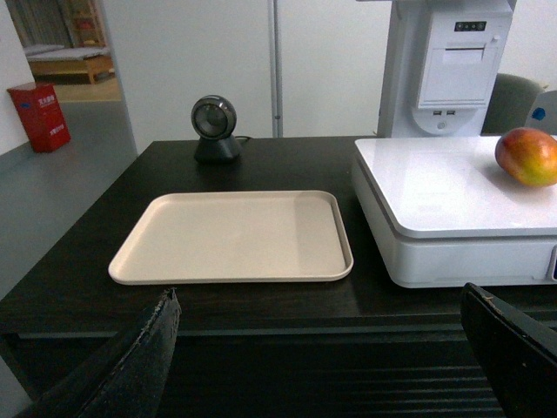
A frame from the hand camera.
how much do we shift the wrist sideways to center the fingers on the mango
274 mm right
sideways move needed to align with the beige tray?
84 mm left
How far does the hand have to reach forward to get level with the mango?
314 mm
